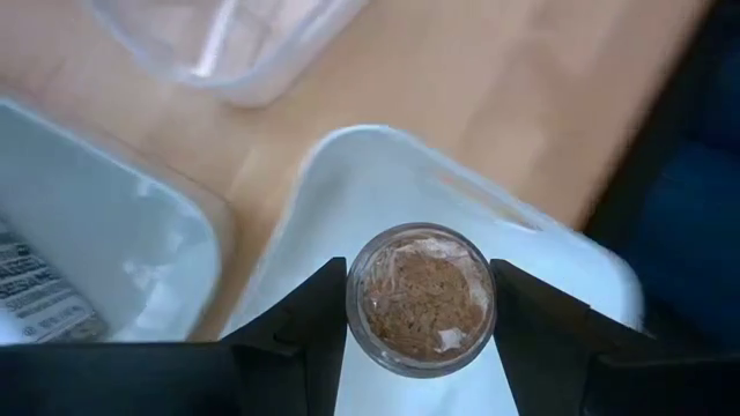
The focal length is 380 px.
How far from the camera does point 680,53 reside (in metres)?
0.24

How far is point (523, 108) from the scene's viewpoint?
0.23m

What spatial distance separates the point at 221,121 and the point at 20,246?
112mm

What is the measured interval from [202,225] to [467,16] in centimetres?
18.9

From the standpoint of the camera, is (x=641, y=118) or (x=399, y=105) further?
(x=641, y=118)

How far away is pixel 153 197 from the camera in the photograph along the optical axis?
0.19 meters

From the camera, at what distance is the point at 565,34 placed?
228mm

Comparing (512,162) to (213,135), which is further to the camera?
(512,162)

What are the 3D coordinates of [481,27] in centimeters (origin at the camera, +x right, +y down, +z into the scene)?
(6.3, -10.8, 21.8)

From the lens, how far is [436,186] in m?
0.22

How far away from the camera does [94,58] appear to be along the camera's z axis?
0.19 metres

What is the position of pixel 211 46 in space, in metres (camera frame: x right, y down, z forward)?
(-0.085, -0.086, 0.194)

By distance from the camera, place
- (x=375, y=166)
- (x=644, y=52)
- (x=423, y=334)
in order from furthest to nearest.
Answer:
(x=644, y=52), (x=375, y=166), (x=423, y=334)

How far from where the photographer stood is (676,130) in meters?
0.25

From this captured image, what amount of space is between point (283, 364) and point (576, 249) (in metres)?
0.23

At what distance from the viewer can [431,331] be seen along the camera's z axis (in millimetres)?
85

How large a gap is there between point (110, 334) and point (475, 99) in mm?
238

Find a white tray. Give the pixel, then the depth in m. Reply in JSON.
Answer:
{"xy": [383, 175], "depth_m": 0.214}
